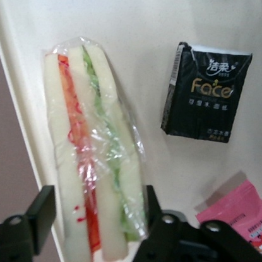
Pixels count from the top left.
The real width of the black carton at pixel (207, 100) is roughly 2.1 inches.
